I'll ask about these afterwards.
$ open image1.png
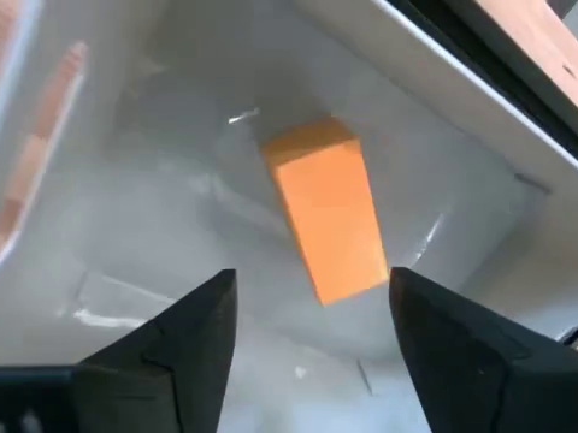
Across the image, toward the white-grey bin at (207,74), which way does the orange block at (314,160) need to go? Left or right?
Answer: left
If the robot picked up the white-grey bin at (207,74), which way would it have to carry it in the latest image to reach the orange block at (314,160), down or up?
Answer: down
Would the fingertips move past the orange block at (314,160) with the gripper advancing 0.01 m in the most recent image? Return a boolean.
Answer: false
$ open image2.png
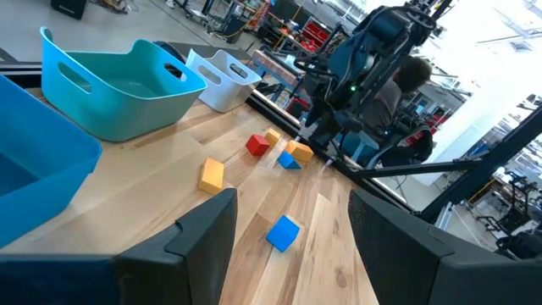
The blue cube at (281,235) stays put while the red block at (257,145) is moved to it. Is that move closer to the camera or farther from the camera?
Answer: closer
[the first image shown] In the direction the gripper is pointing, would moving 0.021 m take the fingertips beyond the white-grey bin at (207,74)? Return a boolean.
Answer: false
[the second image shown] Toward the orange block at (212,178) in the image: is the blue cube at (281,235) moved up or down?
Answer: up
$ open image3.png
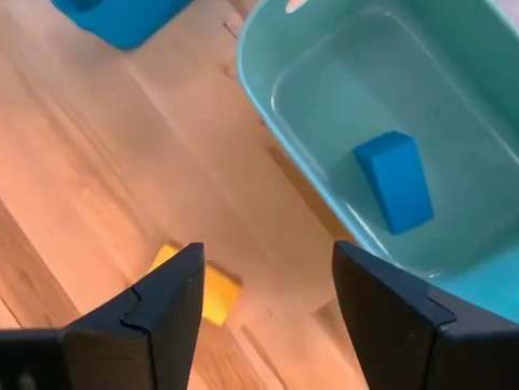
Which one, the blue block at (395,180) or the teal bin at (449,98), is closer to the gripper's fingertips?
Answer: the blue block
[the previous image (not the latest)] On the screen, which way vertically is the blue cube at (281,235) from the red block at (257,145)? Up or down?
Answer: down
